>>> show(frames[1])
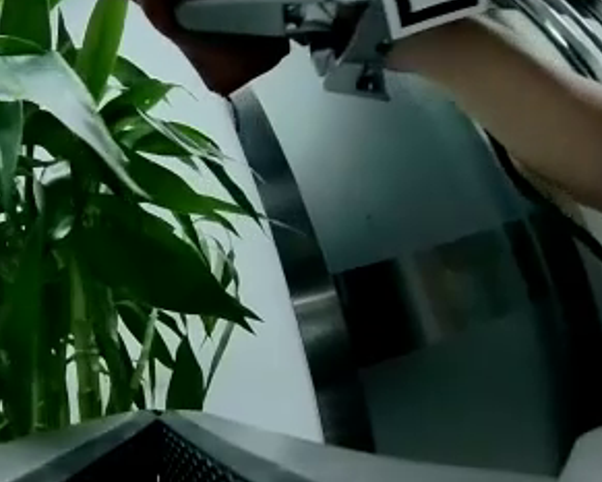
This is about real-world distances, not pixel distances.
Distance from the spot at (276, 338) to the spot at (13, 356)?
0.464 meters
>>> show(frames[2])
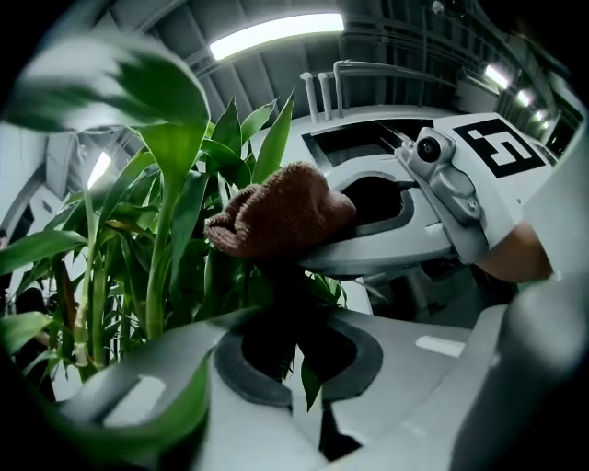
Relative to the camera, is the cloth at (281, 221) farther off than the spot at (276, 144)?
nope
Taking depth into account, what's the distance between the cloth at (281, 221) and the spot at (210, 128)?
0.402 meters
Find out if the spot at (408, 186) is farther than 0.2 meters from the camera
nope
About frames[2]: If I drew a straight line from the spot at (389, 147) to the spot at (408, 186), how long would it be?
1.238 meters
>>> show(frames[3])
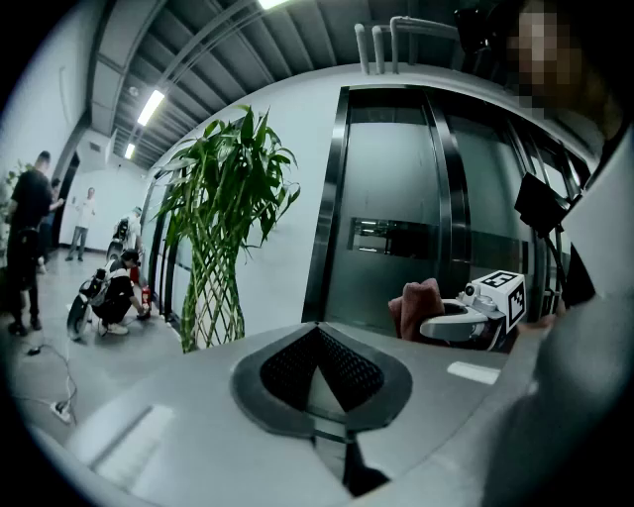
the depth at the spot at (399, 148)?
0.816 meters
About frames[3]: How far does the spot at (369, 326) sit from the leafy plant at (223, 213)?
0.883 meters
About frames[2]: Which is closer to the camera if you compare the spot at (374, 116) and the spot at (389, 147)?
the spot at (389, 147)
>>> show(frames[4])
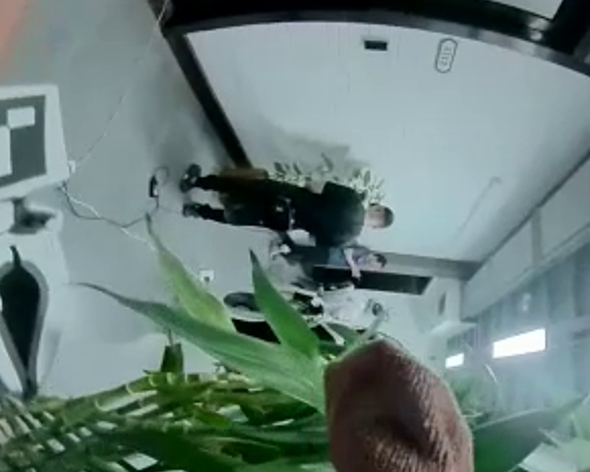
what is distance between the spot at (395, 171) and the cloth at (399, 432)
3.248 meters
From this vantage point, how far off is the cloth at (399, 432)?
0.071 meters
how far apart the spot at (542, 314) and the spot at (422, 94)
2.460 meters
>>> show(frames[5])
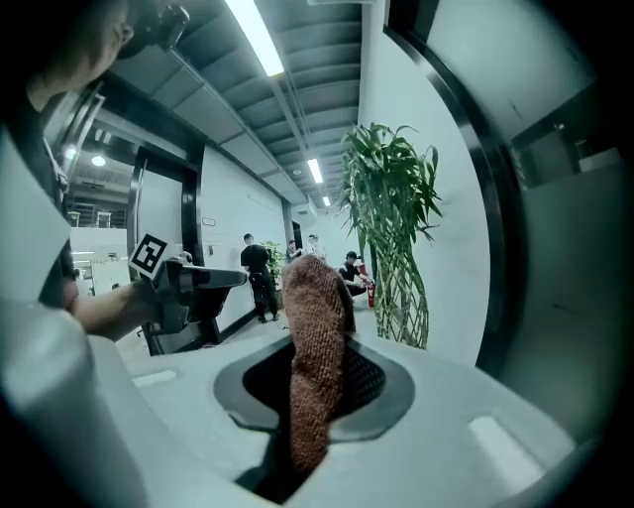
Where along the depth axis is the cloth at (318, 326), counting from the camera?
0.077 meters
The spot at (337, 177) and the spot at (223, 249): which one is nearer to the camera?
the spot at (223, 249)
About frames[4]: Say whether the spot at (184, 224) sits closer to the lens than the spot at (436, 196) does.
yep
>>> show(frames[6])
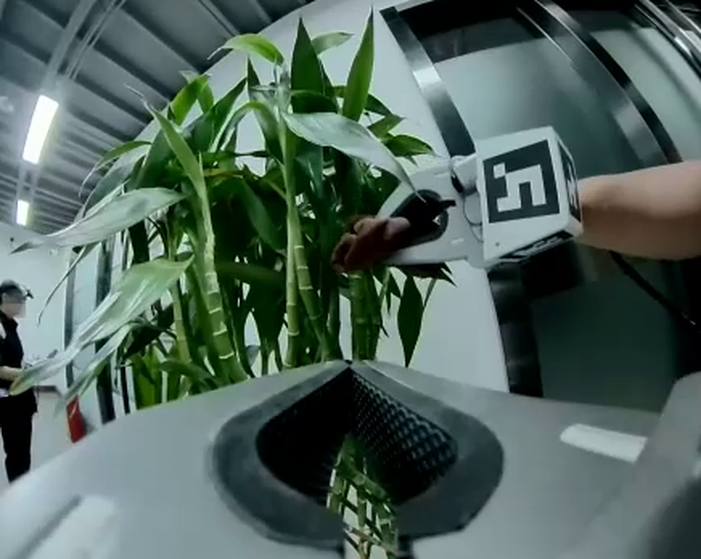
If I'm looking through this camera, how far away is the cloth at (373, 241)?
0.231 meters
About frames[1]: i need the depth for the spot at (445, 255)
0.775 meters
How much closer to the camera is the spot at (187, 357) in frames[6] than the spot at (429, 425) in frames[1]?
0.345 meters
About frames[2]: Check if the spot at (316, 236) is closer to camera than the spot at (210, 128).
yep
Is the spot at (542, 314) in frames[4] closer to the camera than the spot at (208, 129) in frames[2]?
nope
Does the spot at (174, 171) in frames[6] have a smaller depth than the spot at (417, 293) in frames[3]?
nope
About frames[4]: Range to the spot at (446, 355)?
4.271 meters
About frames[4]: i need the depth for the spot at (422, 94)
2.255 meters
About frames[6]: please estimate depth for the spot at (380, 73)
0.752 meters
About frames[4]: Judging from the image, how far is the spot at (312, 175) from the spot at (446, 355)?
3.453 meters
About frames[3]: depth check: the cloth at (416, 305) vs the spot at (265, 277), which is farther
the spot at (265, 277)
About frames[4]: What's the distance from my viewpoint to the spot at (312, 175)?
3.420 meters
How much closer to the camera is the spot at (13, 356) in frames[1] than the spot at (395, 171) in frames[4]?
2.974 meters
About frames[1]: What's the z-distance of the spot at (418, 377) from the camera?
0.662 meters
